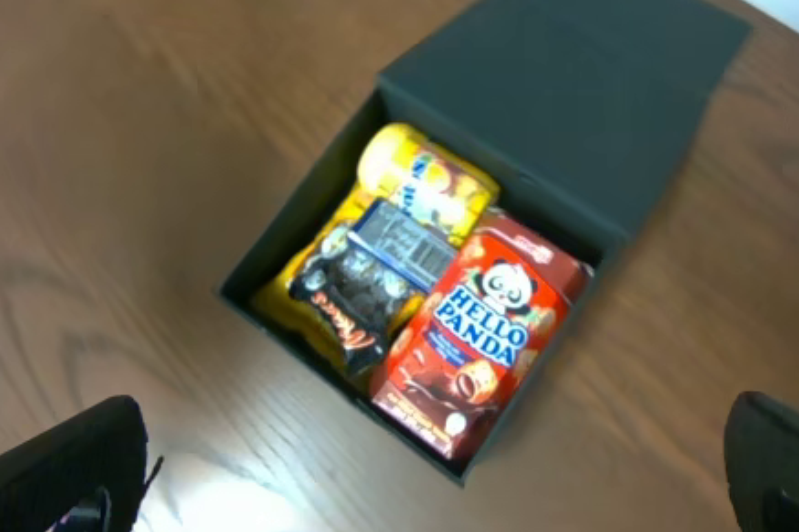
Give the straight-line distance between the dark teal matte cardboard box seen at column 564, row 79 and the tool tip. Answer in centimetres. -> 40.2 cm
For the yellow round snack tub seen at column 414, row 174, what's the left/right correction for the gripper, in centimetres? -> 1.0 cm left
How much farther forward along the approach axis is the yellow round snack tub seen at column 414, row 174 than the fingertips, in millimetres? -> 315 mm
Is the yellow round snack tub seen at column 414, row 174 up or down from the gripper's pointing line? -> down
